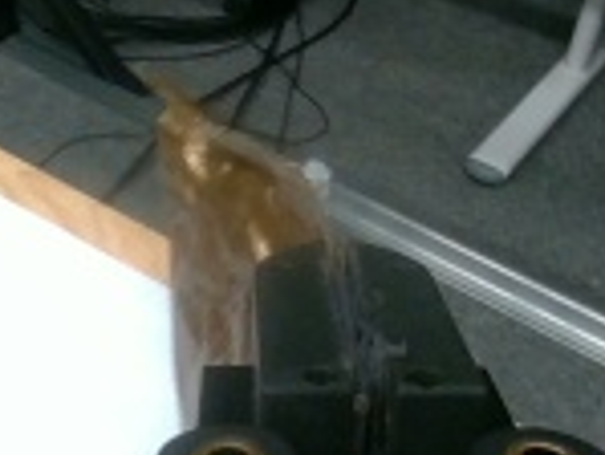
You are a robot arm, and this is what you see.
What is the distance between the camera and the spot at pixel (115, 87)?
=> Somewhere near 1.63 m.
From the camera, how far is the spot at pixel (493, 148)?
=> 1.48 m or so.
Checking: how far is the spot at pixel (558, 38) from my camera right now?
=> It's about 1.78 m away.
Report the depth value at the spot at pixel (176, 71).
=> The spot at pixel (176, 71) sits about 1.65 m away.
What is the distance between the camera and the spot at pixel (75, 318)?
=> 0.43 m, roughly.
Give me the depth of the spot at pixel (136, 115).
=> I'd say 1.57 m.
